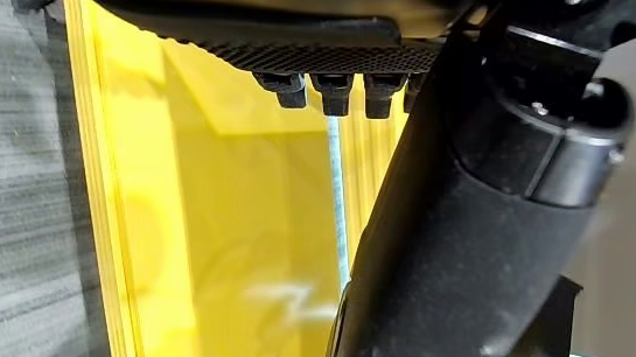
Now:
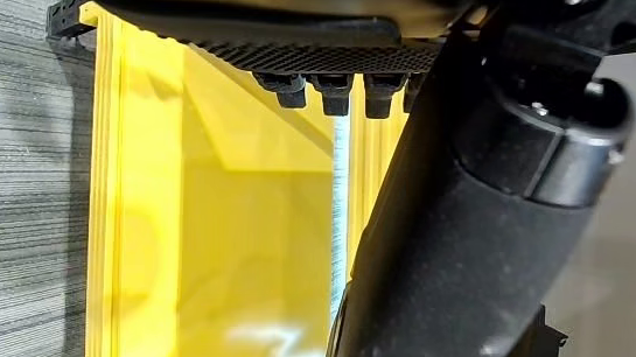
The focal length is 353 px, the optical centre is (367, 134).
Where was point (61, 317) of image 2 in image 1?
[78, 293]
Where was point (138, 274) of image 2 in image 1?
[147, 244]
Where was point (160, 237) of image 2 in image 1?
[164, 206]
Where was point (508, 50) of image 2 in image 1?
on the gripper
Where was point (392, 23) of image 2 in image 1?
on the gripper
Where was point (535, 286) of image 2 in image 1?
on the gripper
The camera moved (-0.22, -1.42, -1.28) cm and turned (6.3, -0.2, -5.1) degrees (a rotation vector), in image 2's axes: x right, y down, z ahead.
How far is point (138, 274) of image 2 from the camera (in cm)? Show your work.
Match in image 1: (147, 244)
Lens distortion: small
Without the rotation = (147, 244) rotated by (-6.3, 0.2, 5.1) degrees = (129, 267)
Disparity in x = 129 - 138 = -9 px, too small to triangulate
Depth ≈ 46.9 cm
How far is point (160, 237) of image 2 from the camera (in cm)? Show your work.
Match in image 1: (164, 206)
Lens distortion: small
Without the rotation = (164, 206) rotated by (-6.3, 0.2, 5.1) degrees = (153, 228)
Disparity in y = 228 - 237 = -9 px, too small to triangulate
Depth ≈ 49.0 cm
